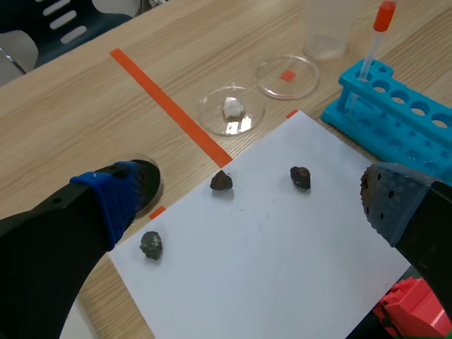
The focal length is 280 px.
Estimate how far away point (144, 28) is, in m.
0.516
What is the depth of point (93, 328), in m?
0.258
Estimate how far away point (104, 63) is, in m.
0.474
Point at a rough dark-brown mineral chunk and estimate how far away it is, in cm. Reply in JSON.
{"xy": [300, 176], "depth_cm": 30.1}
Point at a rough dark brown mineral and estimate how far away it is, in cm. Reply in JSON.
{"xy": [151, 246], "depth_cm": 27.9}
